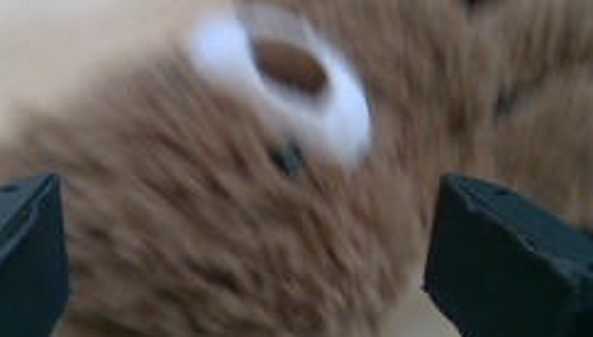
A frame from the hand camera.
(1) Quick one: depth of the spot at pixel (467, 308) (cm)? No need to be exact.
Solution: It's 10 centimeters away.
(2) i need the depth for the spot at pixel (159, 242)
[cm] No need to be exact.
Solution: Estimated at 16 centimeters.
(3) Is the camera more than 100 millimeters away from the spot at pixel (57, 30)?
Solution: Yes.
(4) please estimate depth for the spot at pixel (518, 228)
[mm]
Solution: Somewhere near 87 millimeters.
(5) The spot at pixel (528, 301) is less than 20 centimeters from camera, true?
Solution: Yes.
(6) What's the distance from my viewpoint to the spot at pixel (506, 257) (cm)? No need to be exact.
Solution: The spot at pixel (506, 257) sits about 9 centimeters away.
